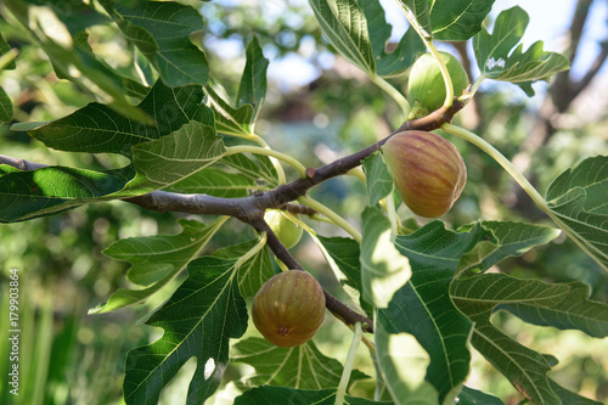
### Give me the depth of the sunlit leaf at pixel (x=190, y=335). I need it in millimetres. No need to be exact. Leave out the unit.
468

### How far does the green leaf at pixel (x=120, y=127) lie from the point of view of this shot (millimetres)? No need to be exact. Leave out the unit.
432

### Less than 260 millimeters from the camera: is that where the fig stem at pixel (x=500, y=162) is?
No

